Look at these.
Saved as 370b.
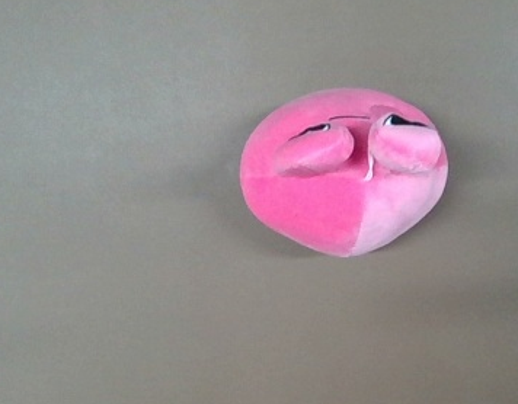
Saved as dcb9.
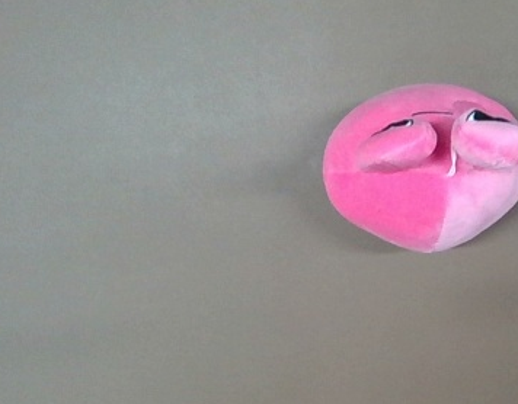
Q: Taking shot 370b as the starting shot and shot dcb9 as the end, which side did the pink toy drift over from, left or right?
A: left
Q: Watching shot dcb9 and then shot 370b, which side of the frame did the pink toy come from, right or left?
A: right
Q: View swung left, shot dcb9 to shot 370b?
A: no
